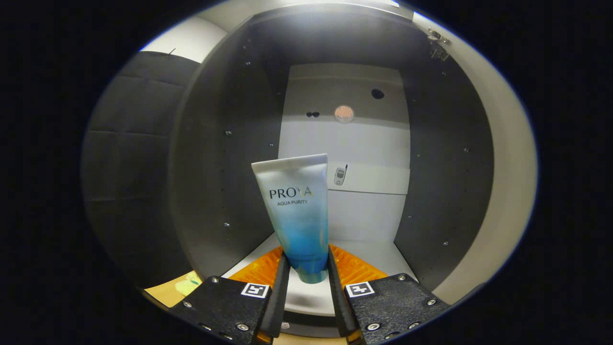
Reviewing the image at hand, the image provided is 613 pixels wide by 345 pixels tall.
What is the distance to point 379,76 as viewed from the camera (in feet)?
1.134

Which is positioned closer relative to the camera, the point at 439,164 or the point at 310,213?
the point at 310,213

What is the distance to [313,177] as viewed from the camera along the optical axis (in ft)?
0.297

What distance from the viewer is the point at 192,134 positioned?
146 mm

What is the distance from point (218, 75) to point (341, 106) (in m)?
0.318

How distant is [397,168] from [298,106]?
0.329 m

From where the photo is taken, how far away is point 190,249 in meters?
0.143

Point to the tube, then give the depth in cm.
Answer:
(298, 211), 9.4 cm

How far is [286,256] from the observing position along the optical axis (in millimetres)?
118

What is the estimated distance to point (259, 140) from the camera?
310 mm

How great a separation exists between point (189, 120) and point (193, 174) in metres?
0.080

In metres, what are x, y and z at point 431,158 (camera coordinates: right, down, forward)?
(0.241, -0.046, 0.244)

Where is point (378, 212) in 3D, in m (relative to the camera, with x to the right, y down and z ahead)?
(0.179, 0.104, 0.380)

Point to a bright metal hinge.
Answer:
[438, 45]

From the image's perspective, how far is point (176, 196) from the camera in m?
0.134

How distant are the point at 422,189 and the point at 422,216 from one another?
0.216 ft

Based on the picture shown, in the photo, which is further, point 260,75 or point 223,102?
point 260,75

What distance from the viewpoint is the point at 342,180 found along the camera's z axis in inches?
15.36

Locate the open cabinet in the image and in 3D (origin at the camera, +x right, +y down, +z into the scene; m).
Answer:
(215,158), at (-0.138, -0.034, 0.197)

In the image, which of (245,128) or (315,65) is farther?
(315,65)
